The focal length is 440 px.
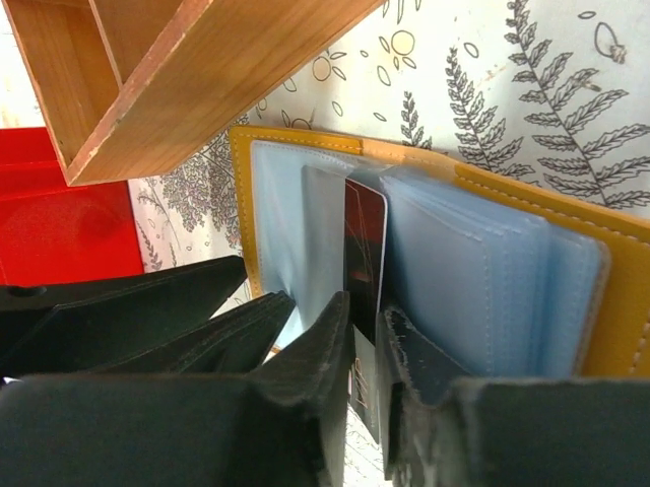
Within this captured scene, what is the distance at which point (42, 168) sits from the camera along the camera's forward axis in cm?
24.7

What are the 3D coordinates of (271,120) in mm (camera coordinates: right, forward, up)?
(-20, 173, 48)

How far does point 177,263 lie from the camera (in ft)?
0.879

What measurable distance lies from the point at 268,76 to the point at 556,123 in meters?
0.096

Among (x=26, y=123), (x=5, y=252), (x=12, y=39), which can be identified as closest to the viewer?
(x=5, y=252)

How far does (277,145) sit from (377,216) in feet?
0.181

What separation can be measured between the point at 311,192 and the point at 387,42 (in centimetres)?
5.2

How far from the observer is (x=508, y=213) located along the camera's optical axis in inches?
3.56

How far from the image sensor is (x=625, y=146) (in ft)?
0.294

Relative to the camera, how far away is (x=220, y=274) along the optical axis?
0.633 ft

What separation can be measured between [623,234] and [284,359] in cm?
7.2

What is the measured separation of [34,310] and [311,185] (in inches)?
3.82

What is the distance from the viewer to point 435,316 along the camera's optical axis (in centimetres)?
10.8

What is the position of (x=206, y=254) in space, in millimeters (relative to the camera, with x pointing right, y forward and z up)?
(-62, 239, -6)

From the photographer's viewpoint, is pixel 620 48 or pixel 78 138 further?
pixel 78 138

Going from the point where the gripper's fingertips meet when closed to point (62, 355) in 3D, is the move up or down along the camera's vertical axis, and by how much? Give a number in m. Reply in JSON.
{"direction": "down", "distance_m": 0.019}

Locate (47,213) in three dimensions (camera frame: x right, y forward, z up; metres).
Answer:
(-0.152, 0.256, 0.016)

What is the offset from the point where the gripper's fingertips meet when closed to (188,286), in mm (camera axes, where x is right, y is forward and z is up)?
(-69, 36, 2)

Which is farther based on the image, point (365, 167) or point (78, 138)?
point (78, 138)

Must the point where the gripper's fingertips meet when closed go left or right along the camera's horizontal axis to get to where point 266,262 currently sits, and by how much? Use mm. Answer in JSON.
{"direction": "left", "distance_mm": 38}

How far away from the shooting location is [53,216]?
259 mm

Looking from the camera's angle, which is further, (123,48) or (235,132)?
(235,132)

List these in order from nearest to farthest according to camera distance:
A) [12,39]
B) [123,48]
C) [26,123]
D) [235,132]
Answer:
[123,48]
[235,132]
[12,39]
[26,123]

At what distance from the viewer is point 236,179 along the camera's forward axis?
18.4 centimetres

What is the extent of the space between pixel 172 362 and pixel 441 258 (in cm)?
8.9

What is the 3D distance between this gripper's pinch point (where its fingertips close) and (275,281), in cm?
4.9

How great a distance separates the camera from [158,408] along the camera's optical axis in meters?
0.034
